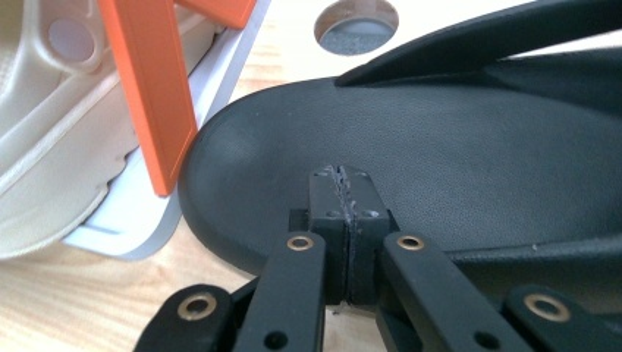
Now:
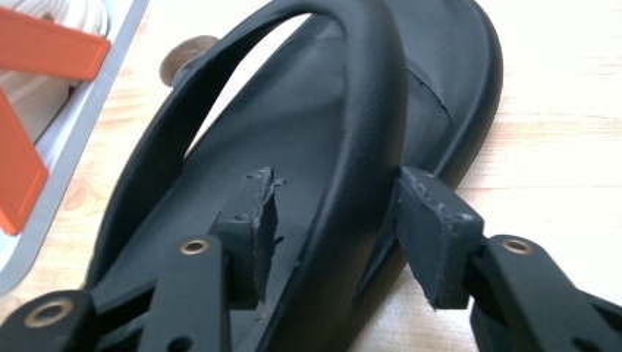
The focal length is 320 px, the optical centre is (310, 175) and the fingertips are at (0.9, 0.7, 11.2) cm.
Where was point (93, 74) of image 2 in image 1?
[244, 21]
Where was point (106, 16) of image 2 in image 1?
out of view
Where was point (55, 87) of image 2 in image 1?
[202, 31]
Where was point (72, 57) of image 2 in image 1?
[229, 0]
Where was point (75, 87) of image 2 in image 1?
[219, 35]
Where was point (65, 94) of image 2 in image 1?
[209, 42]
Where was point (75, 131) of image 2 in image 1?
[227, 77]
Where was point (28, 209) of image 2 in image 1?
[179, 168]
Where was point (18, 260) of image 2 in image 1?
[164, 224]
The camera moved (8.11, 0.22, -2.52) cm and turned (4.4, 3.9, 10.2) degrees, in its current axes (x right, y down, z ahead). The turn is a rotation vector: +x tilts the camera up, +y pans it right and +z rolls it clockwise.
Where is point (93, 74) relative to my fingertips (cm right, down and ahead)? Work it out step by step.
Same point in image 1: (244, 21)
Lens distortion: small
Without the rotation = (244, 21) rotated by (-4.4, -3.9, -10.2) degrees = (200, 63)
Parallax in x = 200 - 93 = 107 px
Pixels from centre = 200 - 310 = -110 px
Depth = (focal length * move right - pixels from centre * move ahead) / parallax = (320 * 8.11 - (-110) * (-2.52)) / 107 = (2595.2 - 277.2) / 107 = 2318 / 107 = 21.7 cm
Right of the camera: about -14.9 cm
Down from the camera: about -7.0 cm
Offset = (right, down, depth) - fingertips = (-14.9, -7.0, 21.7) - (0.9, 0.7, 11.2) = (-15.8, -7.7, 10.5) cm
Would the fingertips close on that exact spot? no
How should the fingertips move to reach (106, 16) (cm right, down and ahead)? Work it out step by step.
Same point in image 1: out of view, so can't triangulate
Depth: about 24.6 cm
Right of the camera: about -15.9 cm
Down from the camera: about -12.4 cm
Offset = (right, down, depth) - fingertips = (-15.9, -12.4, 24.6) - (0.9, 0.7, 11.2) = (-16.8, -13.1, 13.4) cm
Would the fingertips close on that exact spot? no
